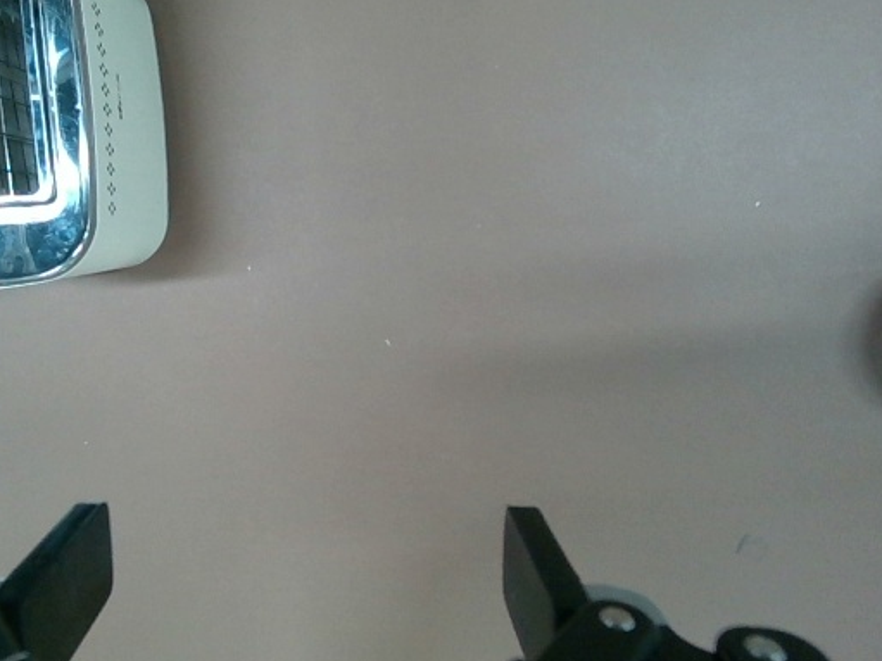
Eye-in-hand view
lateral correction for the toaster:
Left.
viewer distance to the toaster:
17.5 inches.
